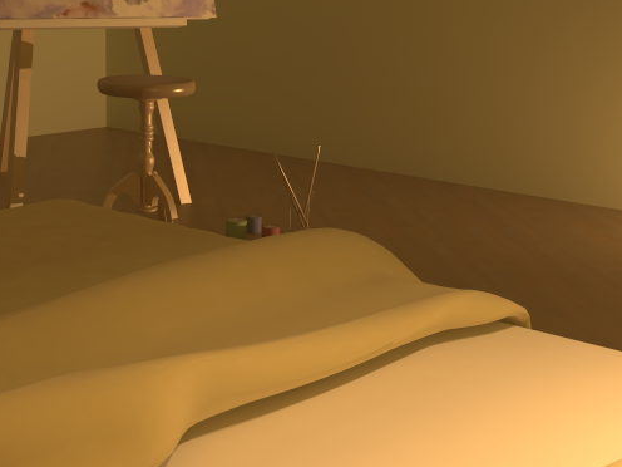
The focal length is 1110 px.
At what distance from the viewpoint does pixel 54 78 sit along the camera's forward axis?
613cm

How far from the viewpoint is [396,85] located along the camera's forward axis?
5.25m

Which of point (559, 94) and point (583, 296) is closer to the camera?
point (583, 296)

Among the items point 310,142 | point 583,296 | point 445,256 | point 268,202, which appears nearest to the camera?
point 583,296

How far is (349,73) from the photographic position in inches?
213

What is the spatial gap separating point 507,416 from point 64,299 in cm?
63

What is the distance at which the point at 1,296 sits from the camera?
1774 millimetres

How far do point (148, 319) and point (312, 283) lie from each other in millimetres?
377

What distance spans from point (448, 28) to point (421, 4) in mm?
175

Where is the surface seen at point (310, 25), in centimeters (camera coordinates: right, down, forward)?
(0, -102, 550)

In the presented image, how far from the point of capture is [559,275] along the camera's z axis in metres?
3.66

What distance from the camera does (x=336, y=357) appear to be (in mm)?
1508

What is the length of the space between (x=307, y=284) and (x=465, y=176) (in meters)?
3.33

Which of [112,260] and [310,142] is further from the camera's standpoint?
[310,142]

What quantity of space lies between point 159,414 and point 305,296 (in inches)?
25.3

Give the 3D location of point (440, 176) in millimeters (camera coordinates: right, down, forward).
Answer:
(596, -263, 5193)

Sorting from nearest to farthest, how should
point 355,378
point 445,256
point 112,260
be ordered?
point 355,378
point 112,260
point 445,256

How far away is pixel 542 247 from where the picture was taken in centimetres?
401

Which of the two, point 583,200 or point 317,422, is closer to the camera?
point 317,422

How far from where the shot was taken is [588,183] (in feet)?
15.6

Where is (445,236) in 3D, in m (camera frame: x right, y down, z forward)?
(0.49, 0.01, 4.12)

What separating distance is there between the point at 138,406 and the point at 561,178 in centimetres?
387

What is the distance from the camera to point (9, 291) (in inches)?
71.0
